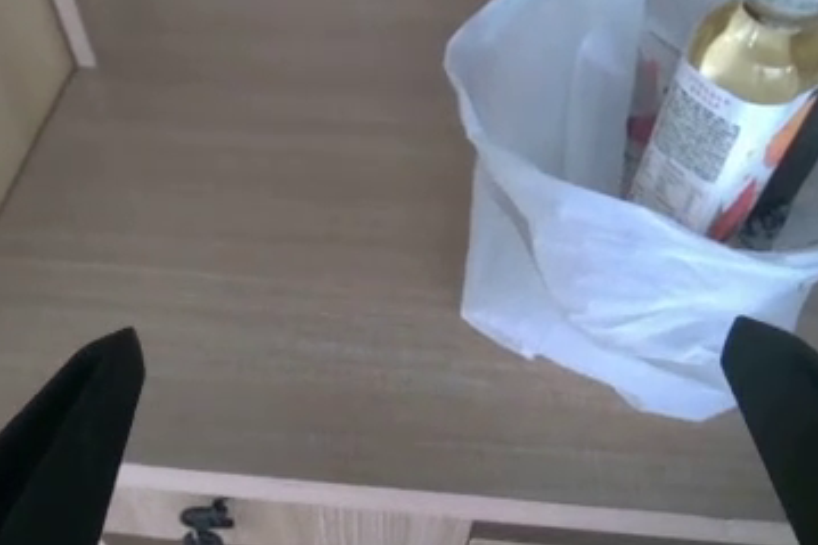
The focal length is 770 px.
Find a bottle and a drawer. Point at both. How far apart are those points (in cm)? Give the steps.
Bottle: at (757, 62), depth ≈ 33.9 cm
Drawer: at (352, 534), depth ≈ 46.4 cm
Gap in the image plane ≈ 29.8 cm
Depth gap = 46.4 - 33.9 = 12.5 cm
Distance = sqrt(gap in the image plane^2 + depth gap^2) = sqrt(29.8^2 + 12.5^2) = 32.3 cm
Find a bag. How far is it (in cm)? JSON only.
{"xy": [611, 295], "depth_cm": 34.5}
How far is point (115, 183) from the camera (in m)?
0.490
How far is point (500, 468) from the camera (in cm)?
37.4
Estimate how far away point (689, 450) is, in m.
0.378
